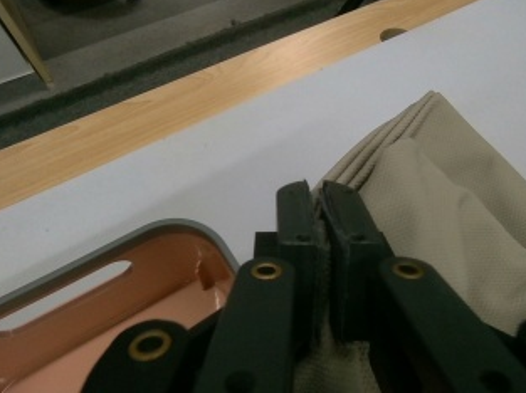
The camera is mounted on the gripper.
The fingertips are 18.8cm off the work surface.
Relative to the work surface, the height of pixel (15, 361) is 2.8cm.
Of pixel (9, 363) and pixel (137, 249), pixel (137, 249) is higher.
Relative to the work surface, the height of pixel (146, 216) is 0.0cm.
